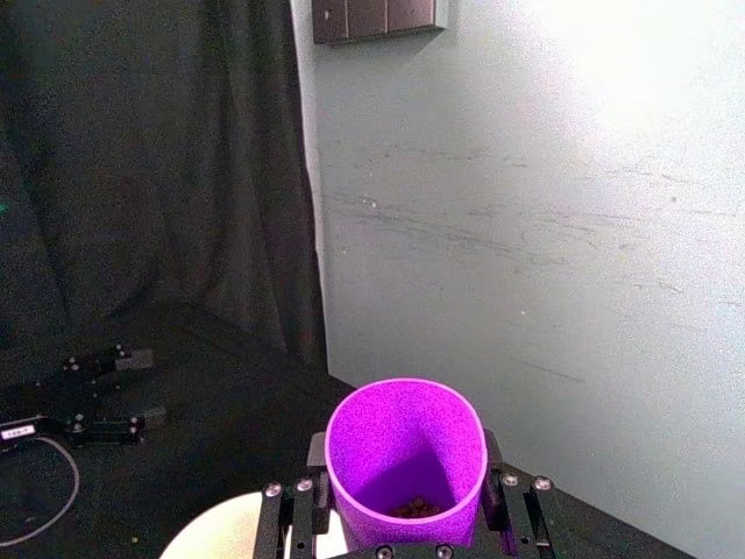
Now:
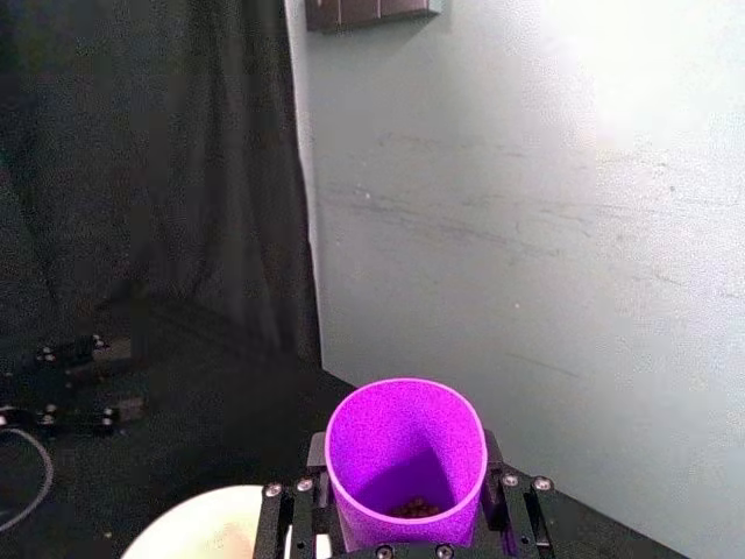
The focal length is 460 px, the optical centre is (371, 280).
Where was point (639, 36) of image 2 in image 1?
[642, 54]
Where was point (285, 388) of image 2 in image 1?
[300, 395]
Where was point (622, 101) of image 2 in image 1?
[625, 116]
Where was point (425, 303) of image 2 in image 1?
[431, 309]
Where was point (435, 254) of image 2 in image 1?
[442, 262]
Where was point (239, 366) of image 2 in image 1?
[252, 373]
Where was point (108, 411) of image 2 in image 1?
[134, 420]
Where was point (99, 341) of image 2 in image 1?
[121, 351]
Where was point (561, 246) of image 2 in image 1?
[566, 254]
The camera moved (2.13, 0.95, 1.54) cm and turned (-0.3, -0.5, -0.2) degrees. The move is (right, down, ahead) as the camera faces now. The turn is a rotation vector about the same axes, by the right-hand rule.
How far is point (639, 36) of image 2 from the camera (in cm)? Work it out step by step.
Match in image 1: (642, 54)
Lens distortion: small
Corrected for the turn = (642, 54) rotated by (0.3, 0.5, 0.2) degrees = (649, 51)
Parallax in y = 51 - 36 = 15 px
Pixels from centre = 51 - 280 = -229 px
Depth = (focal length * move down - pixels from centre * move ahead) / parallax = (460 * 0.95 - (-229) * 1.54) / 15 = (437 - (-352.66)) / 15 = 789.66 / 15 = 52.6 cm
